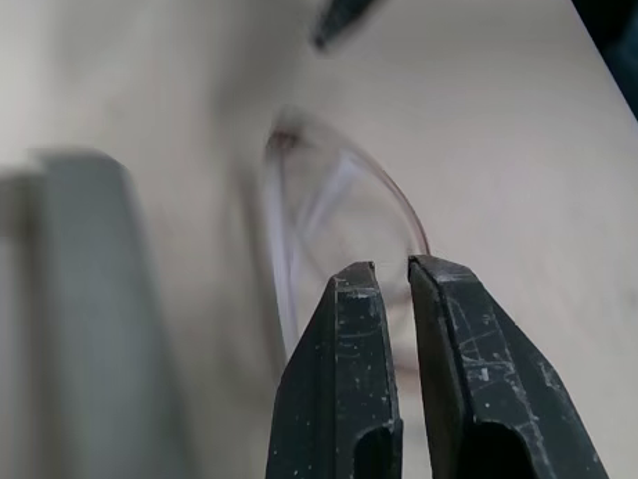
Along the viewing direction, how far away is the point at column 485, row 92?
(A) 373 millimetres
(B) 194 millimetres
B
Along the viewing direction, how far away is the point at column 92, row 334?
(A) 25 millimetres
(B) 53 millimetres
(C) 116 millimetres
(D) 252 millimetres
C
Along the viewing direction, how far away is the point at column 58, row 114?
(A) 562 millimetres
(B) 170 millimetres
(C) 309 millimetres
B
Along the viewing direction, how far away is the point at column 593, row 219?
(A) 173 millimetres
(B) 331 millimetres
A
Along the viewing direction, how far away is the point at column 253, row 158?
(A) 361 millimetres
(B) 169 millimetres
B
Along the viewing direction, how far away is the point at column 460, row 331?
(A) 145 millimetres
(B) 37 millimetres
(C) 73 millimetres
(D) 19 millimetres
C
